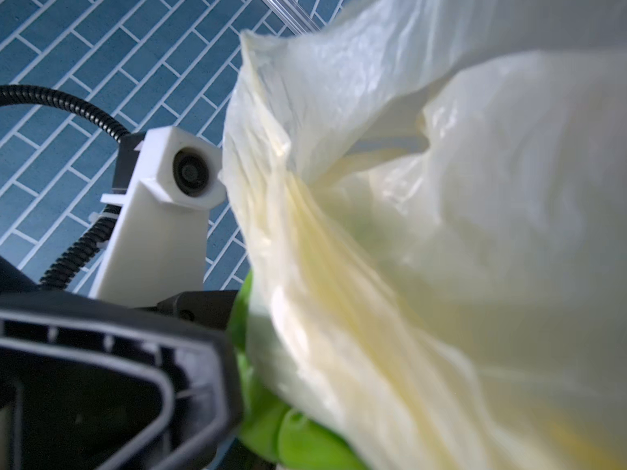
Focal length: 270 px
Input: Give the range difference of the point at (224, 256) relative to the point at (286, 395). Round it.
Output: 52 cm
Input: Of the point at (203, 154) and the point at (58, 239), which one is farther from the camera?
Output: The point at (58, 239)
Input: Find the depth of the point at (65, 51). Round it.
Output: 53 cm
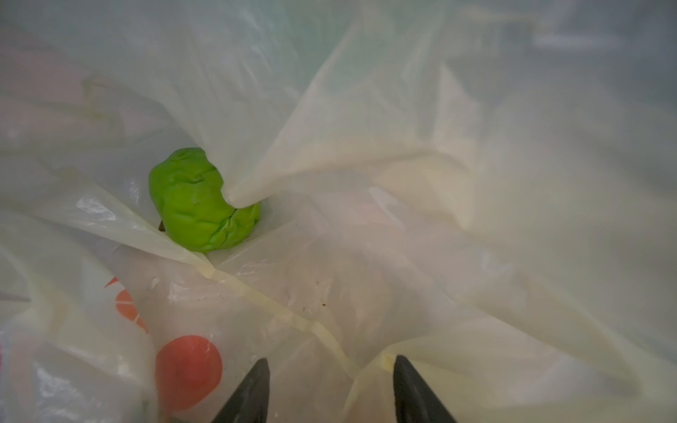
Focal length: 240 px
Input: Give the range difference of the point at (271, 361) relative to the point at (265, 381). Round it.
Output: 6 cm
Input: Of the point at (227, 314) and the point at (276, 251), which one is farther from the camera?
Output: The point at (276, 251)
Input: Find the depth of the point at (331, 316). Round it.
Output: 16 cm
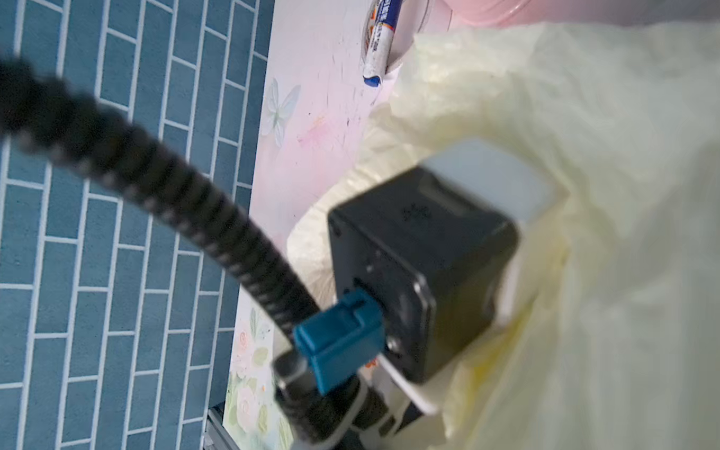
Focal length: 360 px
Input: Give the range difference of the point at (216, 328) relative to the point at (101, 322). Round it.
Output: 11 cm
Input: Of the point at (492, 5) and the point at (221, 428), which one is farther from the camera?
Output: The point at (221, 428)
Input: Find the depth of the point at (74, 24). Round it.
Output: 51 cm
